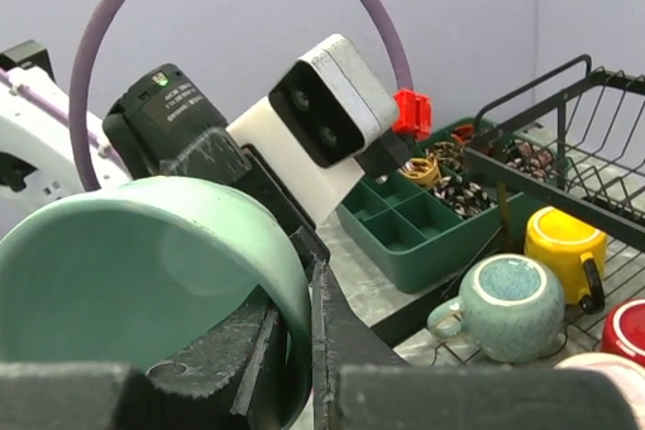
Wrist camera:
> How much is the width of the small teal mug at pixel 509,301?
10.5 centimetres
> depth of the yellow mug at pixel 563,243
53.8 centimetres
